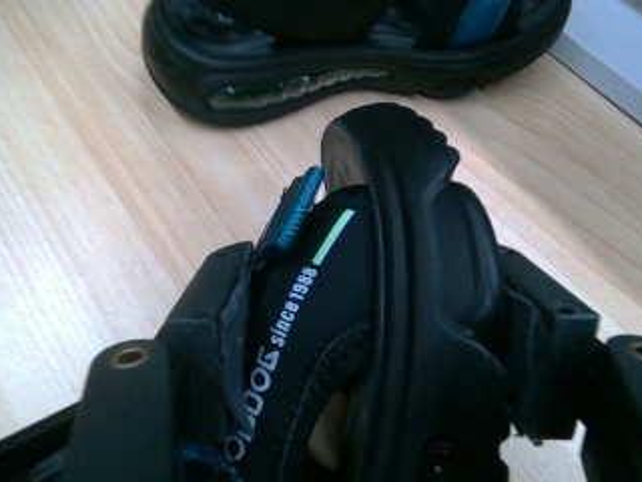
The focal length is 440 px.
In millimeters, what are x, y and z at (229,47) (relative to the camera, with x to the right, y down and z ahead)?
(-35, -75, 169)

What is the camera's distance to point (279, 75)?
0.576ft

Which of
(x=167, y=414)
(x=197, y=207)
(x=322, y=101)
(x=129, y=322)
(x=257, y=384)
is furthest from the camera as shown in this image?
(x=322, y=101)

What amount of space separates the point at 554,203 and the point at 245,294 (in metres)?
0.16

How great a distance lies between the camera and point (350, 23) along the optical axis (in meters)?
0.17

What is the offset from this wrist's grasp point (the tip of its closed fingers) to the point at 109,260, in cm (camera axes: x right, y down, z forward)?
(-8.7, 0.1, 4.7)

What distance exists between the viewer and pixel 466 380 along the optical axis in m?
0.07

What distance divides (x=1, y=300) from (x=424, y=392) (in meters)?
0.15

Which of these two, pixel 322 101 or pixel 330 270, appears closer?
pixel 330 270

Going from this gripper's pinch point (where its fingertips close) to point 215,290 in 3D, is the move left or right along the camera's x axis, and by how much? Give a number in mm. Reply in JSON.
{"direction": "left", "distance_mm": 28}

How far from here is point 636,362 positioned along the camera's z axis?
0.06 m

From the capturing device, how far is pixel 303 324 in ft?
0.25

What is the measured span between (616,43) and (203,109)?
21.5 centimetres

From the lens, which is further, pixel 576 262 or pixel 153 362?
pixel 576 262

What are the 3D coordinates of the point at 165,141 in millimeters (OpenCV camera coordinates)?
(-65, -42, 183)

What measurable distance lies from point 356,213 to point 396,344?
0.081 feet

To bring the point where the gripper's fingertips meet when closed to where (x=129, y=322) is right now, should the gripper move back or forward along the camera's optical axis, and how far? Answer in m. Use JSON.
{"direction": "forward", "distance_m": 0.038}

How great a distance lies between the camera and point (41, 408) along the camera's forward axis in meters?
0.14

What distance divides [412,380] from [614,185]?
0.18 m

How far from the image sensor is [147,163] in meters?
0.18

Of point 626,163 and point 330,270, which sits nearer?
point 330,270

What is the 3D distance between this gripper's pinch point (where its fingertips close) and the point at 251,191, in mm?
79

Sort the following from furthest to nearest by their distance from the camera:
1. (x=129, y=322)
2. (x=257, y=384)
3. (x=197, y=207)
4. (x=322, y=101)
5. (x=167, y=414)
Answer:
(x=322, y=101) > (x=197, y=207) > (x=129, y=322) > (x=257, y=384) > (x=167, y=414)

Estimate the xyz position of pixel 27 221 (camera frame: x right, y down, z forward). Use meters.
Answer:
(-0.110, -0.007, 0.162)

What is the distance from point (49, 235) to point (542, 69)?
0.797 ft

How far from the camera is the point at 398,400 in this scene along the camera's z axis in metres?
0.07

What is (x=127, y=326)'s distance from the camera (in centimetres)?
15.0
